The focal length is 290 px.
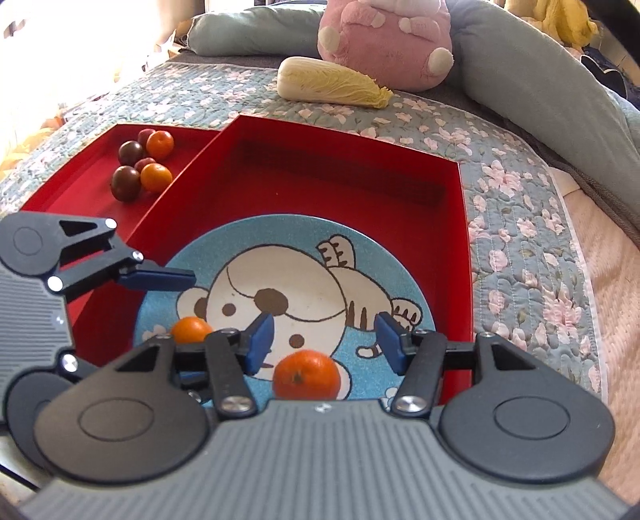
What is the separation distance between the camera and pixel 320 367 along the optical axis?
5.09 inches

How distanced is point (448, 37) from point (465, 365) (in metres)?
0.690

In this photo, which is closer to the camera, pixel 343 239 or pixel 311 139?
pixel 343 239

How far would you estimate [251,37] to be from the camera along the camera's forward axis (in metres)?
0.630

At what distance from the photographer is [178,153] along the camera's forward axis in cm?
34.3

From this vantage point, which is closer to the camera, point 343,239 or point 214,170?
point 343,239

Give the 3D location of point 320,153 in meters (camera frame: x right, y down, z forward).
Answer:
(-0.004, -0.094, 0.294)

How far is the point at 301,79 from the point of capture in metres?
0.439

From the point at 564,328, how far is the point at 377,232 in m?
0.218

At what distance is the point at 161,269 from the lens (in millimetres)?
162

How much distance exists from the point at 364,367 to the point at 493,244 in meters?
0.194

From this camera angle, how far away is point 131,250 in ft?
0.488

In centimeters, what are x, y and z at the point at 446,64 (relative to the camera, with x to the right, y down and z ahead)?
(23.4, -35.2, 46.1)

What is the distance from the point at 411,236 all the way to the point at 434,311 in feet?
0.266

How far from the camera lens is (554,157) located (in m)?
0.458

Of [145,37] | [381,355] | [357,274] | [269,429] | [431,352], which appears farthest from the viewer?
[145,37]

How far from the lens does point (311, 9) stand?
60.7cm

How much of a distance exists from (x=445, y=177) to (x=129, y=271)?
27.7 centimetres

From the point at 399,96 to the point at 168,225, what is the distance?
0.504 m

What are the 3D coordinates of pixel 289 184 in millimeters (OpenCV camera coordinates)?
(-38, -66, 309)

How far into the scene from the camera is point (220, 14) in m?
0.617

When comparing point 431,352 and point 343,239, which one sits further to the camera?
point 343,239

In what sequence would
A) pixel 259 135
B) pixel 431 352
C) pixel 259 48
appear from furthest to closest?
1. pixel 259 48
2. pixel 259 135
3. pixel 431 352
